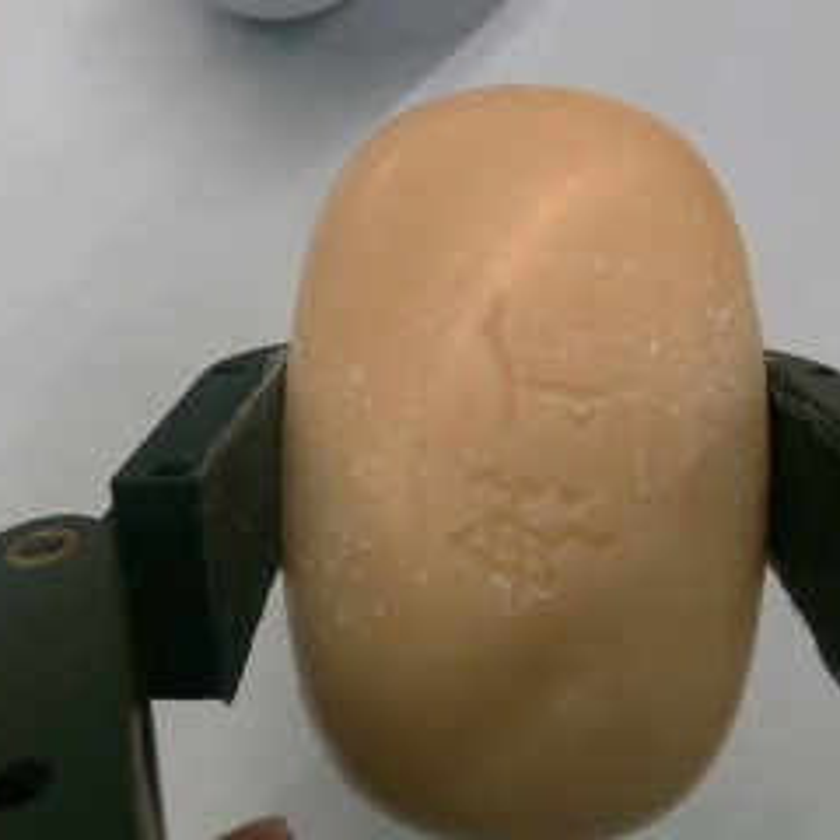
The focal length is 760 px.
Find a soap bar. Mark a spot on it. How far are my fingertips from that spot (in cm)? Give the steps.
Where the fingertips would meet: at (502, 387), depth ≈ 10.8 cm
Soap bar: at (526, 425), depth ≈ 8.0 cm
Ahead = object depth - fingertip depth = 8.0 - 10.8 = -2.8 cm
Right of the fingertips ≈ 0.1 cm
Down from the fingertips ≈ 0.5 cm
Straight-line distance = √(ahead² + right² + down²) = √((-2.8)² + 0.1² + 0.5²) = 2.8 cm
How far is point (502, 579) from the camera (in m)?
0.08
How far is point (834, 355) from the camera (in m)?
0.20
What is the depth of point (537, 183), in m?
0.09
